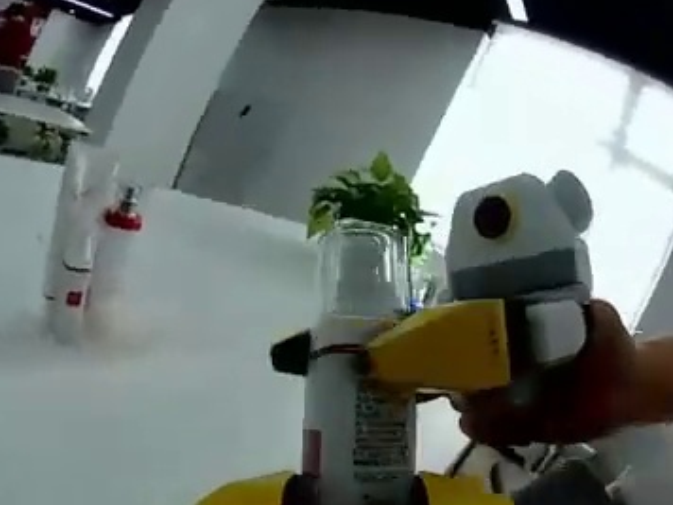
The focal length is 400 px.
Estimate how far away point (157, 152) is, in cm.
255.1
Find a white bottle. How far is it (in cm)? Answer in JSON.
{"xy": [358, 454], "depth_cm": 9.9}
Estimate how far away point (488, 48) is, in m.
2.375
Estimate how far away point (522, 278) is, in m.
0.187
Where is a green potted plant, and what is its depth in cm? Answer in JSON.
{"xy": [367, 201], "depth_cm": 112.9}
